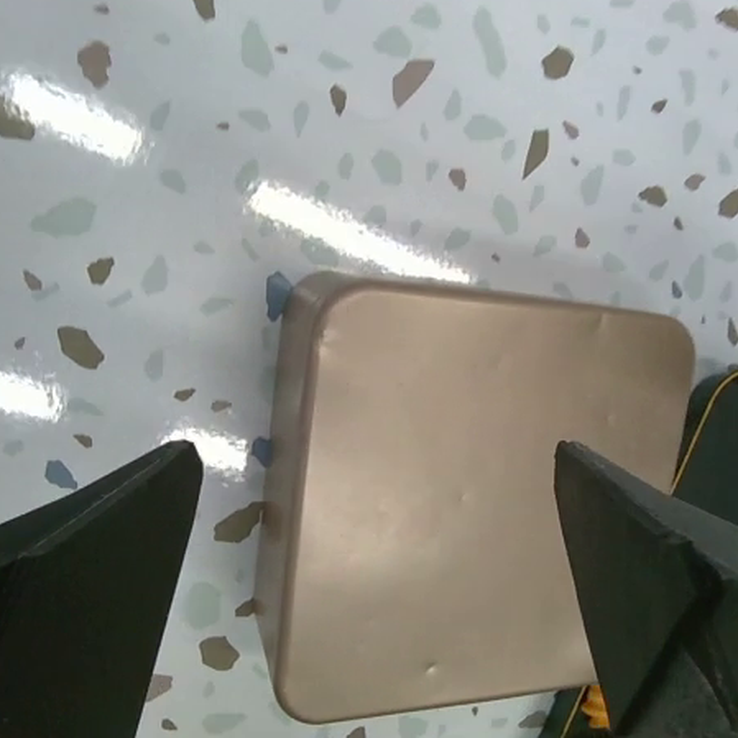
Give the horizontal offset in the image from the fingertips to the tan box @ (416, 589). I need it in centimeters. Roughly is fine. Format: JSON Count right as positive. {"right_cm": 1}
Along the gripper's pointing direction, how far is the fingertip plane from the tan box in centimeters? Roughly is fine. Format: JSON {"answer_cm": 2}
